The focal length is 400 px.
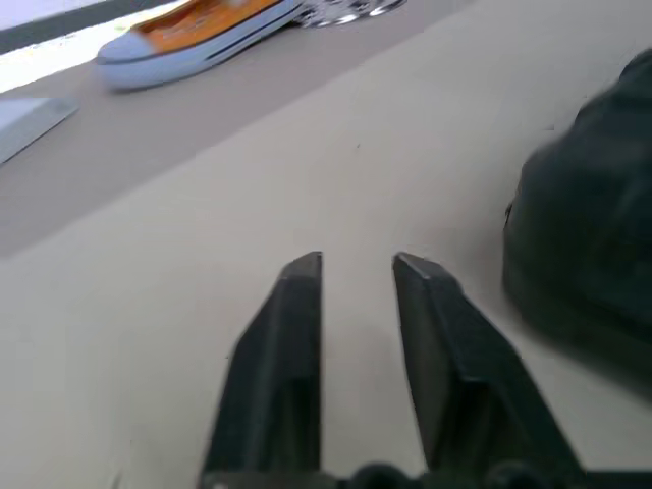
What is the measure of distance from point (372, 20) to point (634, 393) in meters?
0.433

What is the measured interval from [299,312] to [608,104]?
0.435 ft

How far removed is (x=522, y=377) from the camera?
0.062m

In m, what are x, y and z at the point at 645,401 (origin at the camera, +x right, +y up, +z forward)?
(0.084, -0.041, 0.103)

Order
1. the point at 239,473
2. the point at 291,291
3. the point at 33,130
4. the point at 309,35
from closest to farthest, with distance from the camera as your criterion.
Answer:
the point at 239,473, the point at 291,291, the point at 33,130, the point at 309,35

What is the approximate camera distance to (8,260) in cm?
19.8

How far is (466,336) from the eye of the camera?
0.066 m

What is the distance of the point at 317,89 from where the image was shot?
293 millimetres

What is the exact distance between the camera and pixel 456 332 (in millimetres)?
66

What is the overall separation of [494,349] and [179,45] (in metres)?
0.419

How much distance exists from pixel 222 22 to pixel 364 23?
0.149m

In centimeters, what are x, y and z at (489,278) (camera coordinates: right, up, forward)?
(5.6, -1.2, 13.7)

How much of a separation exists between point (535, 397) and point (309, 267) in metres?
0.046

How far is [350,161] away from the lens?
0.200 meters

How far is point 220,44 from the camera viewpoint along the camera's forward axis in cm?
39.6

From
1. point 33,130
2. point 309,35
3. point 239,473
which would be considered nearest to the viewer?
point 239,473

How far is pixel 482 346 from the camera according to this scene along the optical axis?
0.065 metres

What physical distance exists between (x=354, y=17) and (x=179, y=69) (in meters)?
0.206

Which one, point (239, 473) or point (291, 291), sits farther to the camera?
point (291, 291)

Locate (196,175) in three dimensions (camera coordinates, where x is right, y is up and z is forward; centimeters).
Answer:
(-7.1, 3.8, 22.2)

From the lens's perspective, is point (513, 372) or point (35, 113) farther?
point (35, 113)

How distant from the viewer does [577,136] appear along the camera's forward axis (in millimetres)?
131
